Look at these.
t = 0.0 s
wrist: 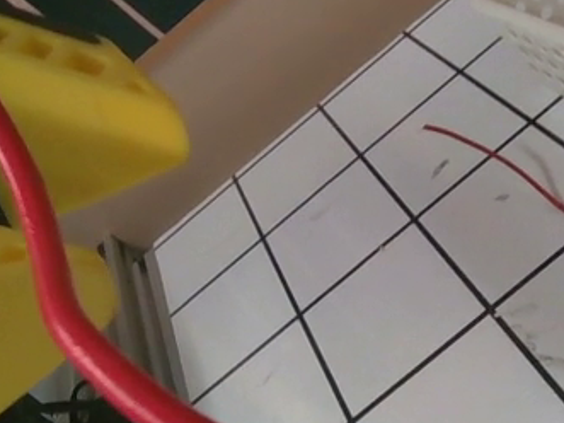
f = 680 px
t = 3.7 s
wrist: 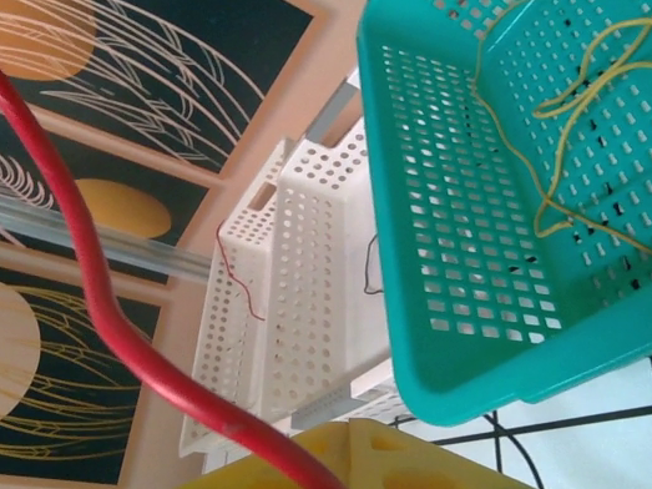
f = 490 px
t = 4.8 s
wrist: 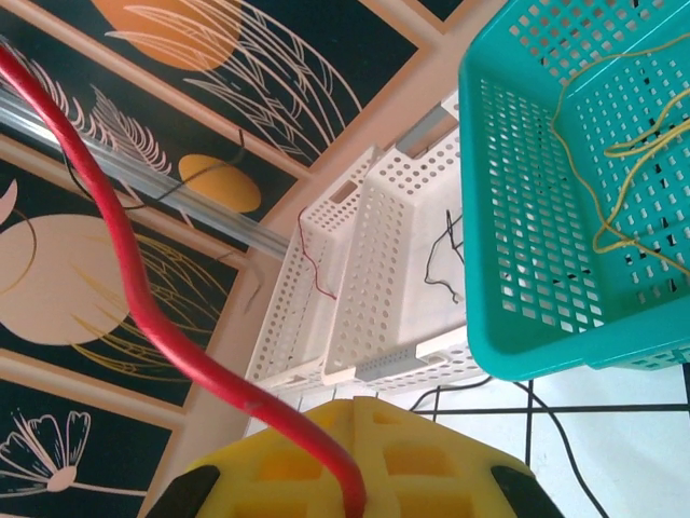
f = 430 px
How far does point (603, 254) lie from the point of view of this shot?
around 11.7 in

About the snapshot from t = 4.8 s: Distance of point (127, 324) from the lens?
around 31.8 in

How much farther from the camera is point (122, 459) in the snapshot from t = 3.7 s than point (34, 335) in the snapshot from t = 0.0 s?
26.0 in

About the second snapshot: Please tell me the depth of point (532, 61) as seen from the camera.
around 14.0 in

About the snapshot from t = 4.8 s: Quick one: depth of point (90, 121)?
around 31.5 in

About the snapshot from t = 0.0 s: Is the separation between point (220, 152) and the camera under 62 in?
yes

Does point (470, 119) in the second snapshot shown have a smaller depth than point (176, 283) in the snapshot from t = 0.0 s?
yes

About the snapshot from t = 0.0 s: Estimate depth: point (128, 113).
around 6.7 in

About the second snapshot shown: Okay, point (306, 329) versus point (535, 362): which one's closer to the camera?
point (535, 362)

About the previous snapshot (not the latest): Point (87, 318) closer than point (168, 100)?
no

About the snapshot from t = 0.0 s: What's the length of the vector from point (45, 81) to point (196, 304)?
around 15.1 in

